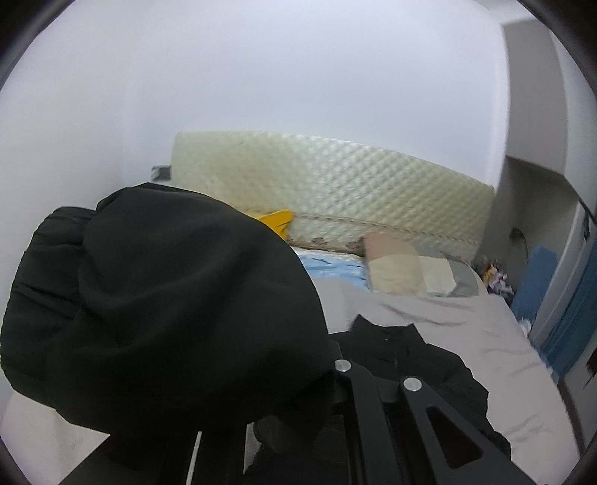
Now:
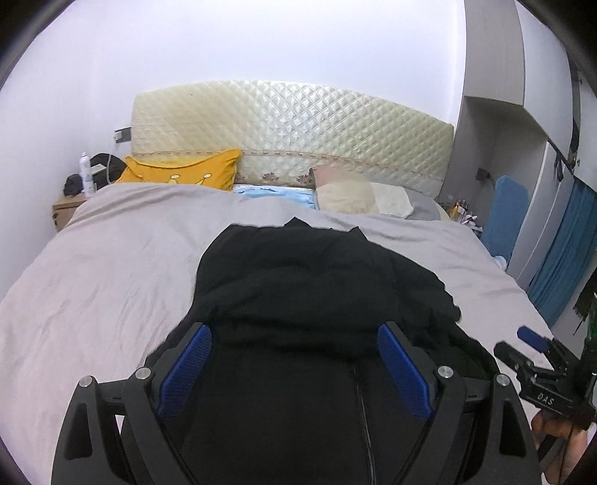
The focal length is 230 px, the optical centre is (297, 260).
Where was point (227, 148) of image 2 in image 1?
[277, 209]
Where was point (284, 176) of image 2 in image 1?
[332, 241]
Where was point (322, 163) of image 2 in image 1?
[372, 230]
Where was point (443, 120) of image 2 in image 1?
[485, 182]
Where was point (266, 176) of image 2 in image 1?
[315, 240]
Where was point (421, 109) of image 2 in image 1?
[465, 172]
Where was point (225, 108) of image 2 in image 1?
[277, 164]
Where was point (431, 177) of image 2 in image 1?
[470, 242]
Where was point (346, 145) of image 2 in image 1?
[396, 213]
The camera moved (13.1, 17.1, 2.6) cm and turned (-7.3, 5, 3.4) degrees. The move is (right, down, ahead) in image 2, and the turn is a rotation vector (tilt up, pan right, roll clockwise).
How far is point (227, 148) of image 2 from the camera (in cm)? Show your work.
In image 1: (277, 209)
Lens distortion: too large to triangulate
Estimated depth: about 95.6 cm
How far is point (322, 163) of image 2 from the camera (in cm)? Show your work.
In image 1: (372, 230)
Lens distortion: too large to triangulate
Estimated depth: about 103.0 cm
